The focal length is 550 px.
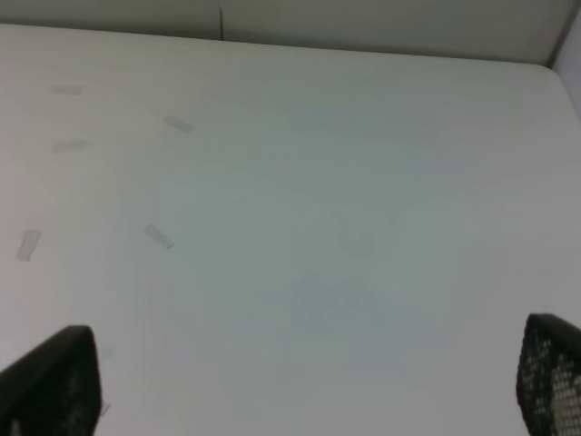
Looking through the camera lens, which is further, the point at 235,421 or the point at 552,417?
the point at 235,421

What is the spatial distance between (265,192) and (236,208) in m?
0.03

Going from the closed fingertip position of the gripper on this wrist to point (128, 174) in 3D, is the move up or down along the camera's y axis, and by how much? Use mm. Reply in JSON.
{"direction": "up", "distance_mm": 74}

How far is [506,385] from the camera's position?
39.4cm

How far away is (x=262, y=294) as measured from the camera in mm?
431

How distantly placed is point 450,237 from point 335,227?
102 millimetres

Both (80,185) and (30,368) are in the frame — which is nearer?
(30,368)

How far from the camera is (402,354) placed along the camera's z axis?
406 millimetres

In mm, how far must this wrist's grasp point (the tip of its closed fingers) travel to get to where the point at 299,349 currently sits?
290

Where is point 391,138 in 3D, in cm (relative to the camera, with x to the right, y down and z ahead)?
(10.8, -8.7, 57.3)

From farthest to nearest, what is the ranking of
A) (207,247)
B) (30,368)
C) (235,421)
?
(207,247) → (235,421) → (30,368)

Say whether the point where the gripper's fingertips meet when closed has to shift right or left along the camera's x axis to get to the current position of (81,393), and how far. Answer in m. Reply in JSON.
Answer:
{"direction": "left", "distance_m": 0.046}

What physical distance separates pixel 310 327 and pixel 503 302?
0.16 metres

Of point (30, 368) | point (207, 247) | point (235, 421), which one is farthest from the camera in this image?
point (207, 247)

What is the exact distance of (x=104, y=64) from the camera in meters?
0.62

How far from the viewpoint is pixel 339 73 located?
647mm

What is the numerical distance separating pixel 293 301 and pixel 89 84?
0.35 metres

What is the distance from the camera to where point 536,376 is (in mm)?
114

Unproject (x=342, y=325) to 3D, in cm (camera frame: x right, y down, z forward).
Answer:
(4.2, 8.0, 41.8)

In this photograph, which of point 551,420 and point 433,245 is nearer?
point 551,420

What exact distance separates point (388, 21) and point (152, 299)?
1.439ft

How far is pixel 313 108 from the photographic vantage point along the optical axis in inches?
23.57

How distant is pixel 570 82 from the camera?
25.47 inches

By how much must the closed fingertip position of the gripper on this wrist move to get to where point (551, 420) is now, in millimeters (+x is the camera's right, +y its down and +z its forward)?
(47, 8, -11)

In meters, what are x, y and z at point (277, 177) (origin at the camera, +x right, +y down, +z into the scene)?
(-0.011, -0.042, 0.522)

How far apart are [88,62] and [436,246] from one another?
17.08 inches

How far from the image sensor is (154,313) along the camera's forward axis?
1.353ft
